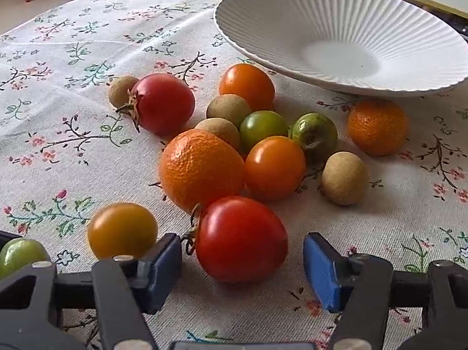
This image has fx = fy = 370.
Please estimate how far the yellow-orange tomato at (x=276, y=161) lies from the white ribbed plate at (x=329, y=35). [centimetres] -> roughly 19 cm
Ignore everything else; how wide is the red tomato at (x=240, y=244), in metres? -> roughly 0.04 m
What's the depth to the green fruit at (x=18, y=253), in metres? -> roughly 0.13 m
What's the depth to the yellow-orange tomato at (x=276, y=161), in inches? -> roughly 7 in
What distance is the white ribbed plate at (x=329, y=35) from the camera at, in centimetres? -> roughly 32 cm
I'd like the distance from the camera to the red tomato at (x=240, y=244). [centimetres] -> roughly 14 cm
